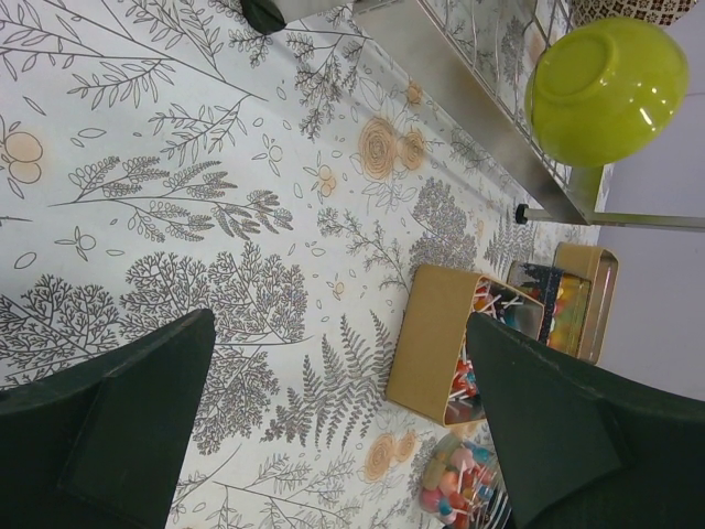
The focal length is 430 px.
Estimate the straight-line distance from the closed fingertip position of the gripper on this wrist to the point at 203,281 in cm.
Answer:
8.2

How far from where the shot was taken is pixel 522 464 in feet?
0.340

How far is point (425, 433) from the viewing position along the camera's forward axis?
1.321 ft

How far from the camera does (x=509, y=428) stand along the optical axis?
11.2 cm

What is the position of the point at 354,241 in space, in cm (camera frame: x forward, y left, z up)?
(27.5, -0.7, 1.7)

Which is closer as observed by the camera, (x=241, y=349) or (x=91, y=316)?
(x=91, y=316)

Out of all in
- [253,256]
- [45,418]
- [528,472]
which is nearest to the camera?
[45,418]

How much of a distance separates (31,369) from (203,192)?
3.70 inches

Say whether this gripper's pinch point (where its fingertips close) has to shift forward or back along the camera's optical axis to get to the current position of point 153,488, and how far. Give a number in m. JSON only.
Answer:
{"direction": "back", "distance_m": 0.046}

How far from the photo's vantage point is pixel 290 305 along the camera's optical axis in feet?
0.799

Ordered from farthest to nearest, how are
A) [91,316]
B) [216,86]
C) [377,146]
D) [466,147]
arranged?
[466,147]
[377,146]
[216,86]
[91,316]

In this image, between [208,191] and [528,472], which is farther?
[208,191]

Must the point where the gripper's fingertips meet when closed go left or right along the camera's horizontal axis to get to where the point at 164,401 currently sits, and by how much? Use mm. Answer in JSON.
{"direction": "left", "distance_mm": 44}

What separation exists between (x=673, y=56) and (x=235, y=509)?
0.399 m

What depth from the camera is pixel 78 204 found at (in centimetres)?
15.5

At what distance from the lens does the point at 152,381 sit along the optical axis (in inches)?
4.05

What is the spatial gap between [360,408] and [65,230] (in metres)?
0.227

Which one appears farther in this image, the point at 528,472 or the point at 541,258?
the point at 541,258

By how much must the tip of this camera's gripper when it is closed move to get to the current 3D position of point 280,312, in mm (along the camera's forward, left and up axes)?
(89, 34, -6)

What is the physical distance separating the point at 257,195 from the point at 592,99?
0.245 m

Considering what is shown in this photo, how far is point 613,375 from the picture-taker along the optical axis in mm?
90

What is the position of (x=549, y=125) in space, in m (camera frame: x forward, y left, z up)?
(0.328, -0.157, 0.110)

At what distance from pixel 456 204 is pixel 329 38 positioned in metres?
0.187

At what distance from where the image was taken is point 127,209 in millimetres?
168

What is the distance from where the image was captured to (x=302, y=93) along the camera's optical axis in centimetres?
22.4

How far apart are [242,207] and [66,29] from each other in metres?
0.094

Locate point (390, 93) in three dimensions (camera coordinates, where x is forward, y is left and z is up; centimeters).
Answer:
(27.8, -3.0, 11.3)
